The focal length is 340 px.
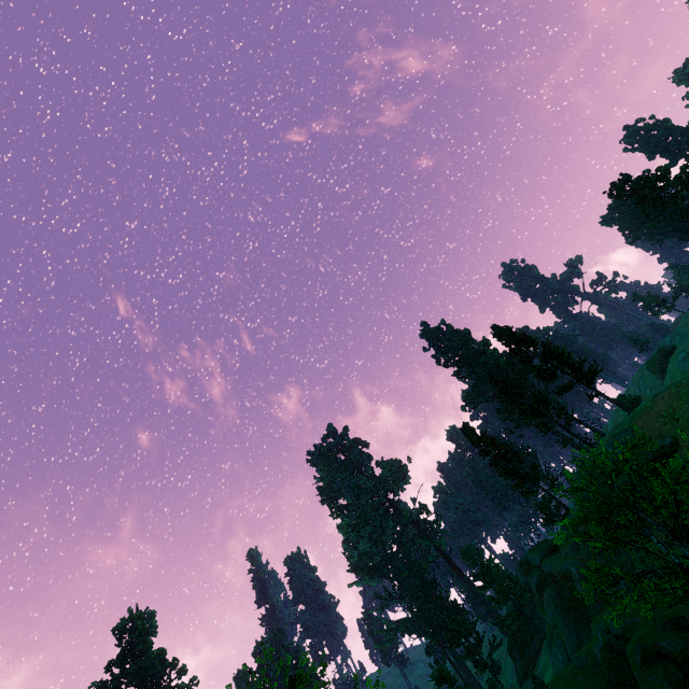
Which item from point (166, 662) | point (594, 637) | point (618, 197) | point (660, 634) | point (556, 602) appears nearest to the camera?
point (660, 634)

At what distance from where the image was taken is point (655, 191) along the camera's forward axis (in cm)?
4878

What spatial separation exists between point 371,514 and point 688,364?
6338 cm

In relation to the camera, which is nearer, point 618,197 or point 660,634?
point 660,634

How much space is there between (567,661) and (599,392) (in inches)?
992

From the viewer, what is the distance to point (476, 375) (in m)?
69.8

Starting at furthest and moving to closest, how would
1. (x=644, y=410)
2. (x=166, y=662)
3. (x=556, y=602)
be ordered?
1. (x=166, y=662)
2. (x=556, y=602)
3. (x=644, y=410)

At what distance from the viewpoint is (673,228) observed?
231 feet

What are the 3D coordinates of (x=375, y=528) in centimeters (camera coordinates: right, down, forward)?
(670, 4006, 7519)

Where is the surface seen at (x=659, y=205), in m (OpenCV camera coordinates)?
(42.73, -18.92, 46.75)

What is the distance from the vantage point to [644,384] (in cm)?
7356

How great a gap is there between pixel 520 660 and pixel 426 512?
25.5 meters

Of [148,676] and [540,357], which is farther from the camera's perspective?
[148,676]

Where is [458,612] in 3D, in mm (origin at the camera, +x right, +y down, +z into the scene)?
(20142, 47443, 61094)

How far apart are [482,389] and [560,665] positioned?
136 feet

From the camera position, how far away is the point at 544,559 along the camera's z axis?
39.6m

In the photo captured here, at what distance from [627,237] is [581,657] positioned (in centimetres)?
8194

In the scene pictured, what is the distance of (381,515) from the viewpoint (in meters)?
79.2

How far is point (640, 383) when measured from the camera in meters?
75.2

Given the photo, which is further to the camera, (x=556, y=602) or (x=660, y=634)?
(x=556, y=602)

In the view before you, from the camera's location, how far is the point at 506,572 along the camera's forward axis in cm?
5878

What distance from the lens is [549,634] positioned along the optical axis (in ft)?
113

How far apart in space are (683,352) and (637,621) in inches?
2177
